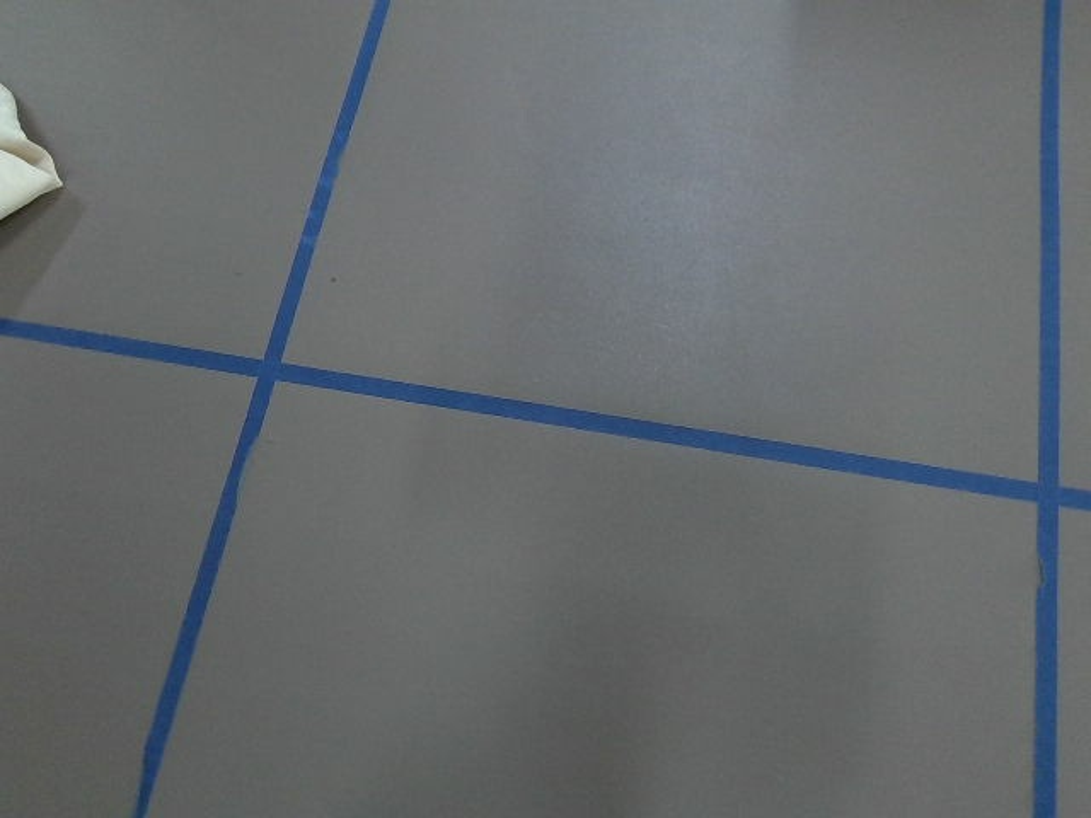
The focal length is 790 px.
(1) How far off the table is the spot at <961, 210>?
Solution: Its height is 0.0 centimetres.
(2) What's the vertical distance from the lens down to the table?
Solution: The camera is at 39.2 centimetres.
